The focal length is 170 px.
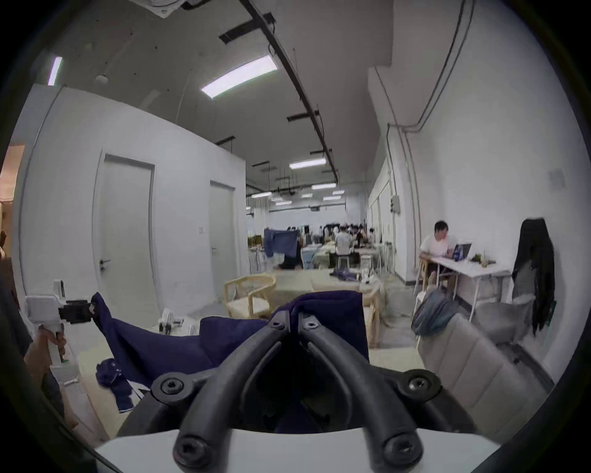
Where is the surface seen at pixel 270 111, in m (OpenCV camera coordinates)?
(-0.834, -4.152, 4.802)

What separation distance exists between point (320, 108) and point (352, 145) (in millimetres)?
2998

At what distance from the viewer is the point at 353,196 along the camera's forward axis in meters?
7.345

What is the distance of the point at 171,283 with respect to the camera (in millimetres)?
2124

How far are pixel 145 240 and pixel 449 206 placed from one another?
4628 mm

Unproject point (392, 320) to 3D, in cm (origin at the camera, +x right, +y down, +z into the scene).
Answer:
(126.3, 108.0, 188.6)

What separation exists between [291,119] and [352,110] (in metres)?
2.168

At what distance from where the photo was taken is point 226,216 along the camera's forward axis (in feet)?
11.561

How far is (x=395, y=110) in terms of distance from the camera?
2.837 meters

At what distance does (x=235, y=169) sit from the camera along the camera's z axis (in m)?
3.711

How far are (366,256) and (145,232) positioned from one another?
5073 millimetres

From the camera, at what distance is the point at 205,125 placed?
16.109ft

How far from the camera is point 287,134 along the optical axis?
640.4 centimetres

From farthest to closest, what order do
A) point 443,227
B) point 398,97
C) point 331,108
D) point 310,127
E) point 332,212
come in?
point 332,212, point 310,127, point 331,108, point 398,97, point 443,227

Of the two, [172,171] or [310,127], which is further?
[310,127]

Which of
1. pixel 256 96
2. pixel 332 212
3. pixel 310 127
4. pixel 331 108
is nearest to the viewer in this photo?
pixel 256 96

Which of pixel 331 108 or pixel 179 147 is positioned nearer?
pixel 179 147

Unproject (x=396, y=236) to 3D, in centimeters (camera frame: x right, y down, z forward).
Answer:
(240.9, -2.9, 377.0)

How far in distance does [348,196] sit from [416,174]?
4.602 m

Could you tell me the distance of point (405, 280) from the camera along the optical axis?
120.14 inches

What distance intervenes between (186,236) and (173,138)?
163.8 cm

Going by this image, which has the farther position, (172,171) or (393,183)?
(393,183)

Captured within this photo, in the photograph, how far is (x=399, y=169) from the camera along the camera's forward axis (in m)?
2.991
